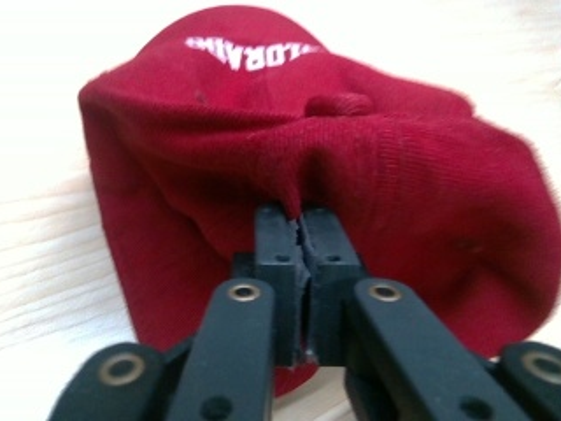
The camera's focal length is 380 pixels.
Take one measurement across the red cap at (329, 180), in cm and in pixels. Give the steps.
True size ≈ 16.7 cm
Edge pixels: (93, 175), (544, 185)
Size in pixels = √((544 − 93)² + (185 − 175)²) = 451 px
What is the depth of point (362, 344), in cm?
6.9
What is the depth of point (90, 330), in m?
0.16
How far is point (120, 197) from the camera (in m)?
0.18
